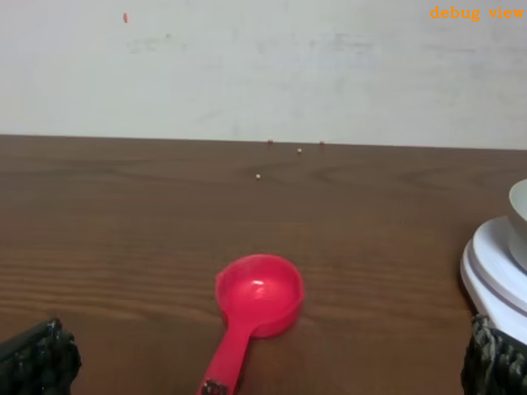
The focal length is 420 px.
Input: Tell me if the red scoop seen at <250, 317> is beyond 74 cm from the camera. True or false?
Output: false
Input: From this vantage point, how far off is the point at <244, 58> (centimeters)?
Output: 56.1
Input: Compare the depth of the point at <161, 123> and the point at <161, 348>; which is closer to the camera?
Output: point at <161, 348>
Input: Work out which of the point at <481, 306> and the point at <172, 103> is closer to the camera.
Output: point at <481, 306>
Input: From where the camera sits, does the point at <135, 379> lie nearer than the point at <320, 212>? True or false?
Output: true
